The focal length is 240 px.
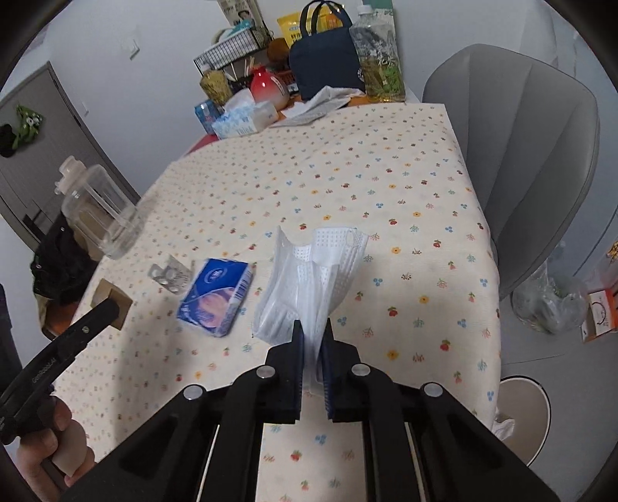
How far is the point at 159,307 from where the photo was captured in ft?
0.791

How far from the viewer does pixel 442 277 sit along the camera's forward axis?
0.164 meters

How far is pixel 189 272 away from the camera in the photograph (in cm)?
24.9

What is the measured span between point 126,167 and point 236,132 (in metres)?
1.407

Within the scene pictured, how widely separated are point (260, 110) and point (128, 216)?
34.8 centimetres

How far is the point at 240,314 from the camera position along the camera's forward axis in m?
0.201

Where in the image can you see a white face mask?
(309,278)

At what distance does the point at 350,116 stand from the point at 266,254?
1.033ft

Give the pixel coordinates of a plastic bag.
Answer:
(549,305)

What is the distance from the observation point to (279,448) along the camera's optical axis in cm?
12.7

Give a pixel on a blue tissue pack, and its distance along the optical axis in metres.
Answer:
(216, 295), 0.191 metres

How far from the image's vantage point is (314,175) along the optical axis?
11.30 inches

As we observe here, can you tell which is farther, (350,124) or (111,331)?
(350,124)

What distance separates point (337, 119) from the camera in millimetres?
374

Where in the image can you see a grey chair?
(541, 162)

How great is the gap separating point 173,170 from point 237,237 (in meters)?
0.440

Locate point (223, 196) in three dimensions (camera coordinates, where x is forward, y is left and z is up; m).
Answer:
(0.328, 0.127, 0.102)

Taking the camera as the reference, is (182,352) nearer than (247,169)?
Yes

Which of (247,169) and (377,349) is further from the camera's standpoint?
(247,169)

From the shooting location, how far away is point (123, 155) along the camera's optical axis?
1.108 meters

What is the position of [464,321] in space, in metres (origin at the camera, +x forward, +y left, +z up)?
(0.139, -0.111, -0.041)

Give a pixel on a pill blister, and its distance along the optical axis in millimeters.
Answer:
(170, 275), 218 millimeters
